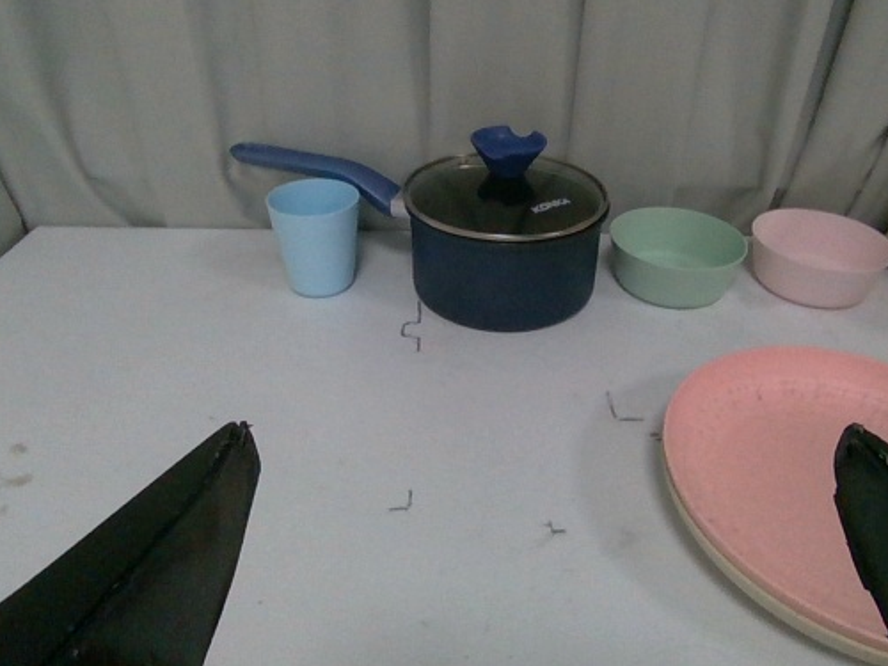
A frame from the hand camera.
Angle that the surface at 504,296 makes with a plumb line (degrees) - 8 deg
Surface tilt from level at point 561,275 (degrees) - 83 deg
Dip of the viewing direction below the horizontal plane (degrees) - 35 deg
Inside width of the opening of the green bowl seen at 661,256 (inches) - 4.4 inches
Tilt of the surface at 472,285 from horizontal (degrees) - 82 deg
